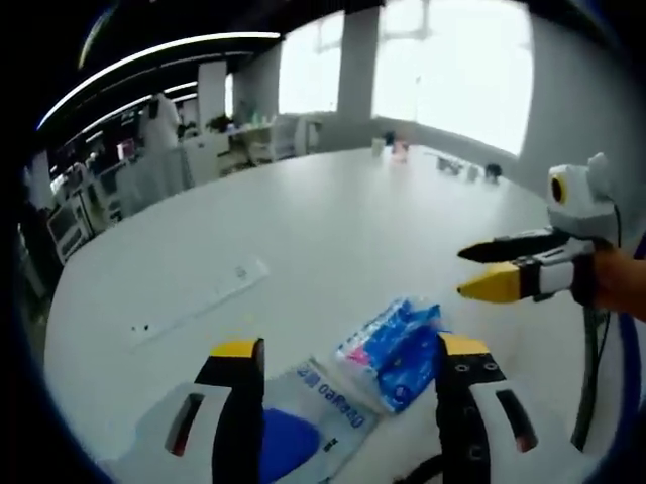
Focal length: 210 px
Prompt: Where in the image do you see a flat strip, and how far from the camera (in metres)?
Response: (207, 303), 0.27 m

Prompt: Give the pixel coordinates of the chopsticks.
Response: not visible

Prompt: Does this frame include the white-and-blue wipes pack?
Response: yes

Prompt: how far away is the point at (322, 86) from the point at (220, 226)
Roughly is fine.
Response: 3.13 m

